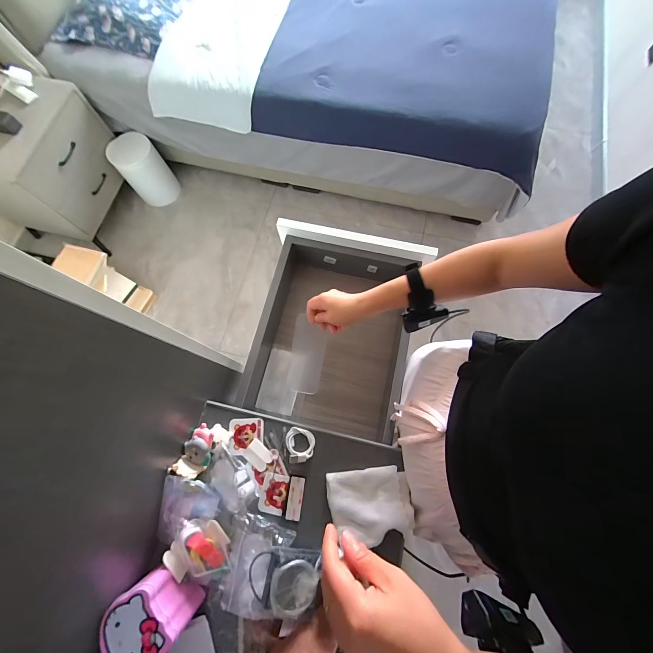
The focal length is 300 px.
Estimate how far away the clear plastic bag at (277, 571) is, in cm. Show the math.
Opposite edges: (225, 579), (319, 579)
Physical size ≈ 13.1 cm
Size in the image = 319 - 225 = 94 px
Depth = focal length * physical size / size in the image = 300 * 13.1 / 94 = 41.8 cm
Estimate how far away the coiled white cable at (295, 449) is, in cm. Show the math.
Opposite edges: (297, 426), (297, 463)
Physical size ≈ 5.9 cm
Size in the image = 463 - 426 = 37 px
Depth = focal length * physical size / size in the image = 300 * 5.9 / 37 = 47.8 cm
